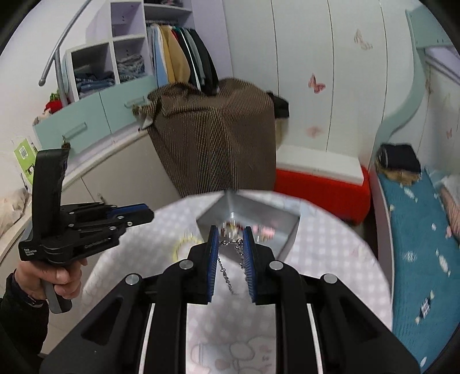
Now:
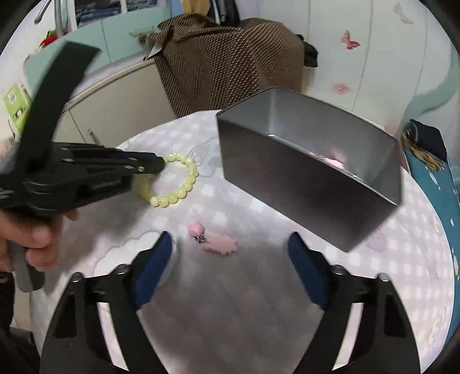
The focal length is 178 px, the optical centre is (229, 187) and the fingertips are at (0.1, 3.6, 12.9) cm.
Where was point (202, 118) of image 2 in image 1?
[191, 203]
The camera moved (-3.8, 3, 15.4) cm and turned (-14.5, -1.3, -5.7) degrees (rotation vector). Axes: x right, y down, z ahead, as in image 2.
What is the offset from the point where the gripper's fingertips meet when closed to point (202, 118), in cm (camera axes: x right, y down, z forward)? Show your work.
In image 1: (191, 203)
Lens distortion: too large to triangulate
Depth by eye ≈ 25.9 cm
Right of the camera ≈ -4.2 cm
Down from the camera ≈ -10.8 cm
Offset = (right, down, depth) - fingertips = (-4.2, -10.8, 25.9) - (0.1, 3.6, 12.9) = (-4.3, -14.4, 13.0) cm
Would closing now pinch that exact spot? no
